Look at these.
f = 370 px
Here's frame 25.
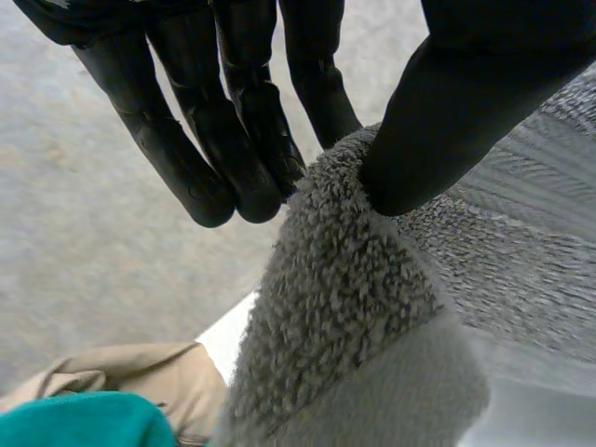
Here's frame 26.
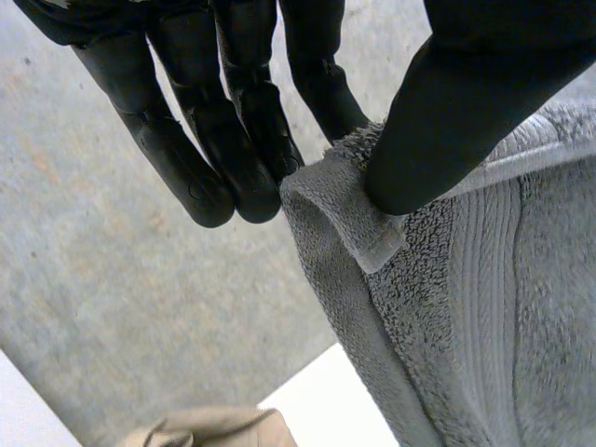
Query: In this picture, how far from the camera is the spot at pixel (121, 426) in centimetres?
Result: around 66.9 cm
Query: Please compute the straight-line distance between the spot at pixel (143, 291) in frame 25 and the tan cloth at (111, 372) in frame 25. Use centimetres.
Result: around 25.8 cm
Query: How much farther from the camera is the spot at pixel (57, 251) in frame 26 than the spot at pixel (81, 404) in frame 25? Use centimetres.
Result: 26.7 cm
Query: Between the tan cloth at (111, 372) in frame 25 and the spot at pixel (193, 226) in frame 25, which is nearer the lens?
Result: the tan cloth at (111, 372) in frame 25
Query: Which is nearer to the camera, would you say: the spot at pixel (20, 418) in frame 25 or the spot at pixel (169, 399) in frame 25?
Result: the spot at pixel (20, 418) in frame 25
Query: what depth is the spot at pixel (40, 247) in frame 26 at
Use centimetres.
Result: around 61.4 cm
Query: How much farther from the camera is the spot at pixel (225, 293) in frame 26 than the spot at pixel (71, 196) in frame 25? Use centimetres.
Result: 10.8 cm
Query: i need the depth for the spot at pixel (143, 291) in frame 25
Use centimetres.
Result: around 66.6 cm
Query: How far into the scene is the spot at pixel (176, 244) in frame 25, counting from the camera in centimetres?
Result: around 67.5 cm
